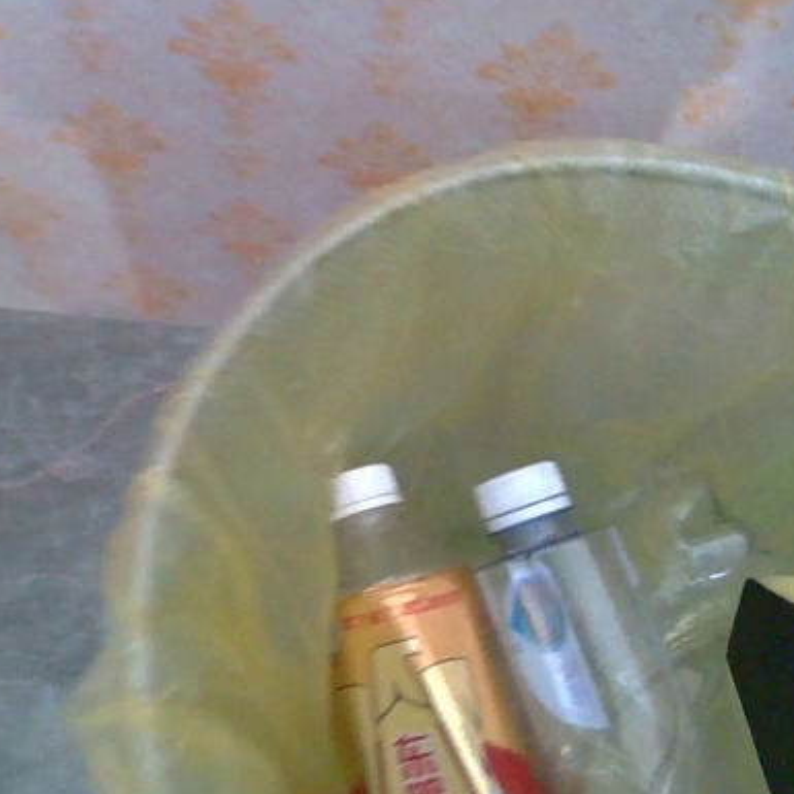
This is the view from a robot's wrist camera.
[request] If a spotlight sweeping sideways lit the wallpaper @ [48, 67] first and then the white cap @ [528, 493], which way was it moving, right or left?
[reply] right
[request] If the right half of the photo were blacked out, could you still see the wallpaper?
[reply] yes
